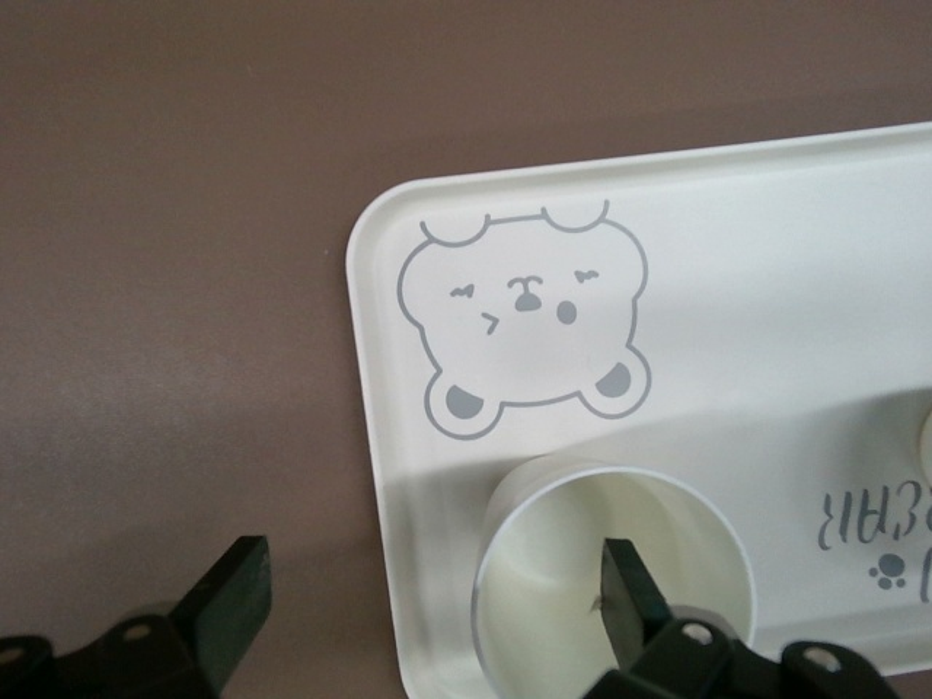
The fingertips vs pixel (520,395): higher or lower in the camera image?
Lower
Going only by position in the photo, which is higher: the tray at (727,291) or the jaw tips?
The tray at (727,291)
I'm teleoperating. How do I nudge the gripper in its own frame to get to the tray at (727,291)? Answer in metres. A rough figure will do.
right 0.12, up 0.08, forward 0.08
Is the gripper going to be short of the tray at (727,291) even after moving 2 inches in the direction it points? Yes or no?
Yes
